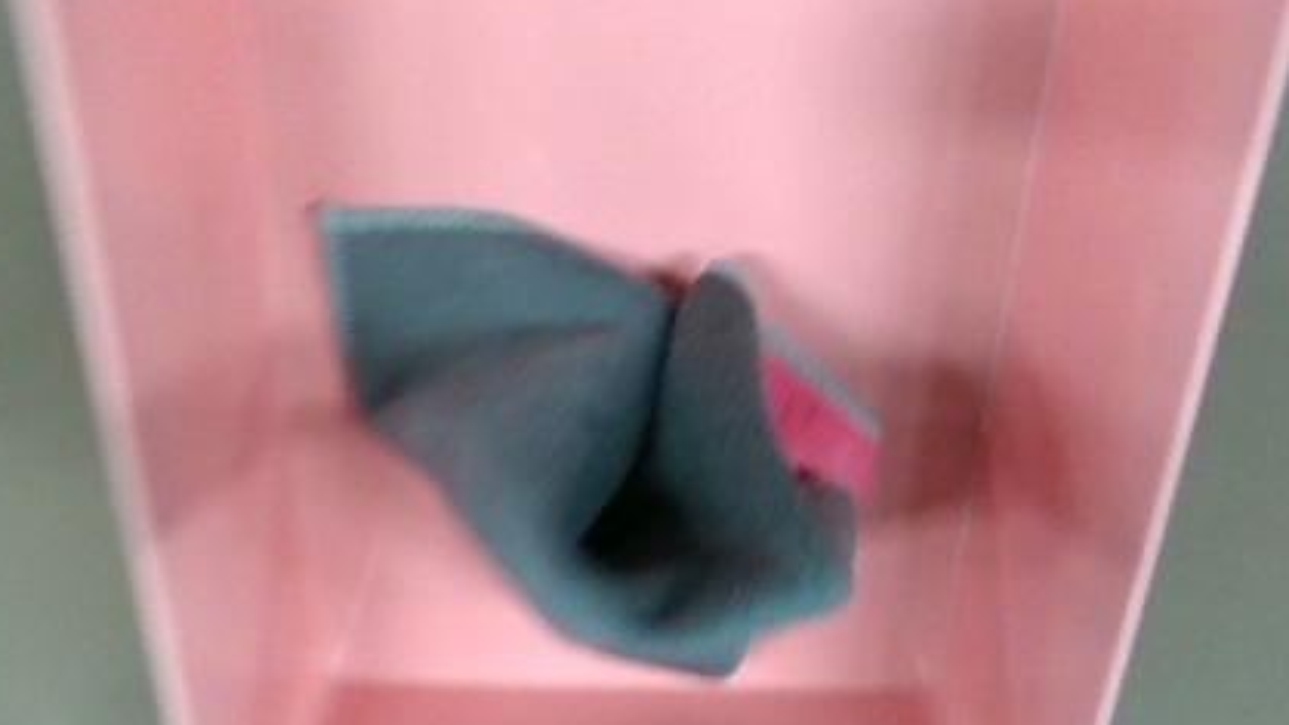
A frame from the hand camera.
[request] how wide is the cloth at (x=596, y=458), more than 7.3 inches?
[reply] No
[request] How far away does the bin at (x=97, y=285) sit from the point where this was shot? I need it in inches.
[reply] 10.0 inches
